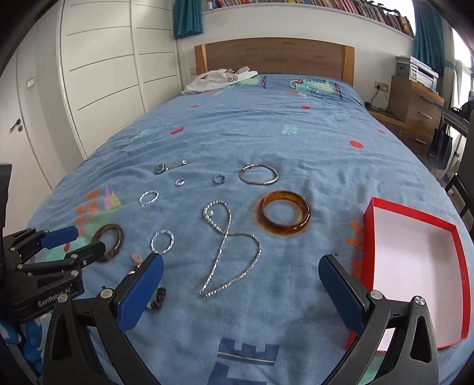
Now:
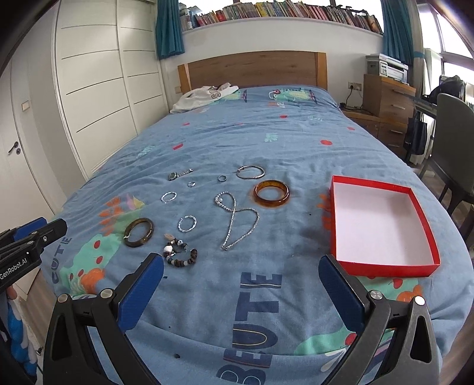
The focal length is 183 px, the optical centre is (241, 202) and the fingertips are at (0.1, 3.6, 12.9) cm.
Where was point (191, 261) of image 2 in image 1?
[156, 306]
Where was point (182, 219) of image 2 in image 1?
[157, 233]
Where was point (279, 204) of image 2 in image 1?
[294, 232]
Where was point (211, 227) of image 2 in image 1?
[192, 256]
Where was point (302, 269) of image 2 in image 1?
[310, 344]
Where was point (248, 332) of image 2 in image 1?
out of view
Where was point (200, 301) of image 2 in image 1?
[163, 360]
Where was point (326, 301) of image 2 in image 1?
out of view
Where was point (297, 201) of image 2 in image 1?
[320, 231]
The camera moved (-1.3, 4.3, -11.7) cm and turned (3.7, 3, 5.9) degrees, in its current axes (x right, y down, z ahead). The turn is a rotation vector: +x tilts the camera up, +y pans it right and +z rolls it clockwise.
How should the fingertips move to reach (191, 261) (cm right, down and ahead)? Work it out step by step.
Match in image 1: (156, 306)
Lens distortion: too large to triangulate
Depth ≈ 27.2 cm
Right of the camera ≈ -7.8 cm
Down from the camera ≈ 9.5 cm
From the fingertips = (right, down, depth) − fingertips = (-7.8, 9.5, 27.2) − (0.1, 3.6, 12.9) = (-7.9, 5.9, 14.3) cm
Would closing now pinch that exact spot? no
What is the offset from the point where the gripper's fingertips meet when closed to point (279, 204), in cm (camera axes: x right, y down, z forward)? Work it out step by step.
Match in image 1: (294, 232)
Lens distortion: small
Without the rotation = (294, 232) rotated by (-3.7, -3, -5.9) degrees = (288, 239)
Disparity in y = 239 − 204 = 35 px
Pixels from centre = 239 − 202 = 37 px
Depth = (focal length × move down − pixels from centre × move ahead) / disparity = (183 × 4.3 − 37 × (-11.7)) / 35 = (786.9 − (-432.9)) / 35 = 1219.8 / 35 = 34.9 cm
Right of the camera ≈ 7.4 cm
Down from the camera ≈ 0.5 cm
From the fingertips = (right, down, depth) − fingertips = (7.4, 0.5, 34.9) − (0.1, 3.6, 12.9) = (7.3, -3.1, 22.0) cm
Would closing now pinch that exact spot? no
